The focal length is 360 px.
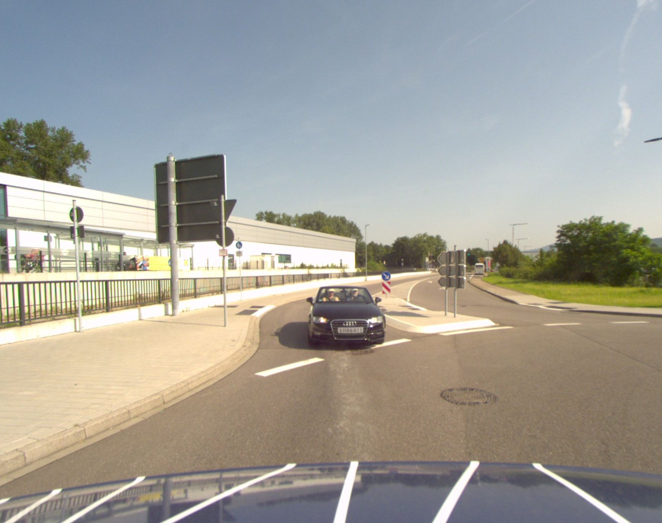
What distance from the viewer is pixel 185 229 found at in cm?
1303

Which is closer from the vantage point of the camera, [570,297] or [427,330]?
[427,330]

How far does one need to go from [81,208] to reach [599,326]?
35638 millimetres

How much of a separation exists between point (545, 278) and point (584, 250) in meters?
7.04

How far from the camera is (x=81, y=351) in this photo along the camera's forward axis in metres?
7.74

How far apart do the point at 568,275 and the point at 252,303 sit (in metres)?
35.3

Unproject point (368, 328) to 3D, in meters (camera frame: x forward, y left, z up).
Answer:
(7.50, -0.81, -1.44)

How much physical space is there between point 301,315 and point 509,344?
875 centimetres

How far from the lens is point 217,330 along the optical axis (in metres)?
10.5

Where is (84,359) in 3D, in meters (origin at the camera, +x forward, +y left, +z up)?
(7.13, 4.74, -1.91)

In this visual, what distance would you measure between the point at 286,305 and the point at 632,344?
14.7 metres

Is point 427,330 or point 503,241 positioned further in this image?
point 503,241

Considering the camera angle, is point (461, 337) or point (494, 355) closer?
point (494, 355)

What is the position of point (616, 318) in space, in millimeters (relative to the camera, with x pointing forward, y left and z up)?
(14005, -12011, -2404)

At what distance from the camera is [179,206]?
1308cm

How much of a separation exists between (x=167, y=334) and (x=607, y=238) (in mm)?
36551

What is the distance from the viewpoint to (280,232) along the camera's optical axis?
55620mm

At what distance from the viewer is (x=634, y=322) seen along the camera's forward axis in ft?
42.3

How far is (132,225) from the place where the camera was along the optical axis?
34769 millimetres

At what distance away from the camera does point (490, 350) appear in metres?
8.04

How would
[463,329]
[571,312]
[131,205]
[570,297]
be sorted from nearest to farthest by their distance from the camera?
[463,329] → [571,312] → [570,297] → [131,205]

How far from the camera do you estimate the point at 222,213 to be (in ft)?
34.0

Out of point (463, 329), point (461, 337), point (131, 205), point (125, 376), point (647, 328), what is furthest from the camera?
point (131, 205)
